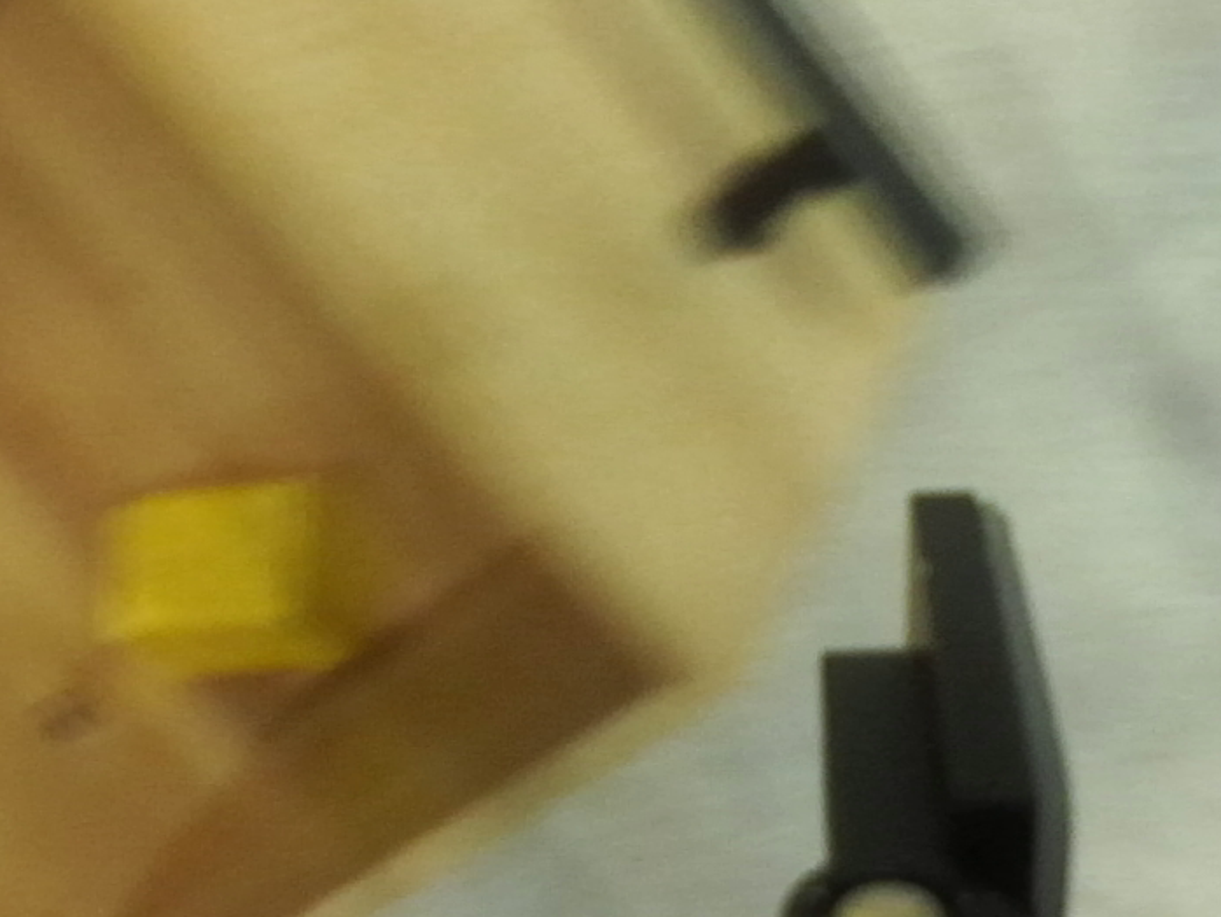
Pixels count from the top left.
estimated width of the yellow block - 2.1 in
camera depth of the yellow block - 14.5 in
